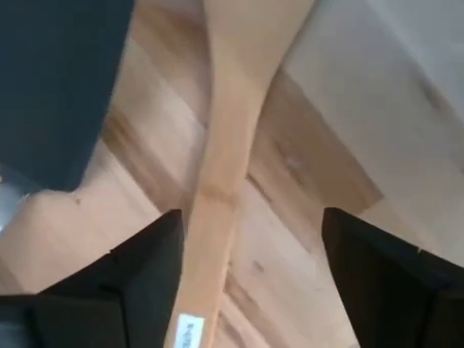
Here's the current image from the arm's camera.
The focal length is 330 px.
the pale wooden spatula at pixel (x=220, y=154) lateral offset from jaws: left by 14 millimeters
the pale wooden spatula at pixel (x=220, y=154) up/down from approach axis (gripper frame): up by 5 millimeters
the pale wooden spatula at pixel (x=220, y=154) ahead of fingertips along the gripper's pointing direction: 50 millimeters
